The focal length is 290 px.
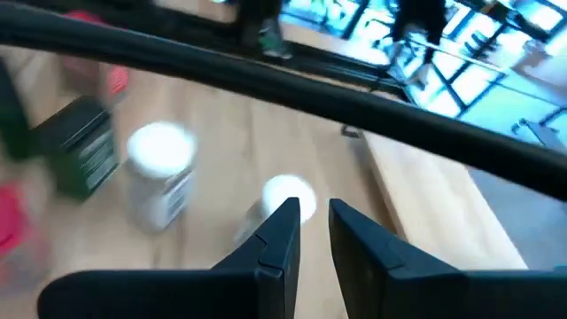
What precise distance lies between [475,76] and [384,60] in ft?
11.635

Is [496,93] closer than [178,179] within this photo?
No

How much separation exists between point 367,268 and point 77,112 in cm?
26.5

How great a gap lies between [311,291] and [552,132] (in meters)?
4.085

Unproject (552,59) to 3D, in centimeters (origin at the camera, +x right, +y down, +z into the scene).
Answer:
(319.4, -121.9, 342.7)

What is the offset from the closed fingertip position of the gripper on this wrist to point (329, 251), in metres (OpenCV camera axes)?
(0.039, 0.090, 0.235)

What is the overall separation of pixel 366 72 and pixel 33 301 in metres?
0.644

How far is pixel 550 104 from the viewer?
11.695 feet

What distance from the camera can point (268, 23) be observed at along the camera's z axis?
1.679 ft

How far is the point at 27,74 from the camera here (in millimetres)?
334

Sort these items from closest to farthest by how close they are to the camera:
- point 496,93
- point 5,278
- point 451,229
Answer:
1. point 5,278
2. point 451,229
3. point 496,93

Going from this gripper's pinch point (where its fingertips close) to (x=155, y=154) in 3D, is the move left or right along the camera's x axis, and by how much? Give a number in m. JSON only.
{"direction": "left", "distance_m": 0.110}

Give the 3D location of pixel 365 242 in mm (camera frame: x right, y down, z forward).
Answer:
(19, 20, 69)

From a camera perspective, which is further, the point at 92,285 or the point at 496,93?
the point at 496,93

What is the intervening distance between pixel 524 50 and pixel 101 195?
4610 mm

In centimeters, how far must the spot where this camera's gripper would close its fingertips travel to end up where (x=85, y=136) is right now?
21.7

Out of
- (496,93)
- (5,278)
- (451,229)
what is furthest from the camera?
(496,93)

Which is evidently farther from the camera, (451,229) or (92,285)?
(451,229)

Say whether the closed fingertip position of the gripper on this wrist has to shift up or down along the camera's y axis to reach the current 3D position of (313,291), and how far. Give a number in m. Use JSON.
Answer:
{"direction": "down", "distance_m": 0.122}

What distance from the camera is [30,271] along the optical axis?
0.206m

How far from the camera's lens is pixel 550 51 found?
132.75 inches

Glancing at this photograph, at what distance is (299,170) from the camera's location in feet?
1.327

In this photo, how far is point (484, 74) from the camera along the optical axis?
11.683 ft

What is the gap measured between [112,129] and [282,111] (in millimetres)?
263

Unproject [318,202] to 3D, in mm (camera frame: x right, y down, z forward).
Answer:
(41, 56, 383)

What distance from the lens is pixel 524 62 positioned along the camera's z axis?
11.611 ft

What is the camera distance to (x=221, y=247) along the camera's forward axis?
0.299 meters
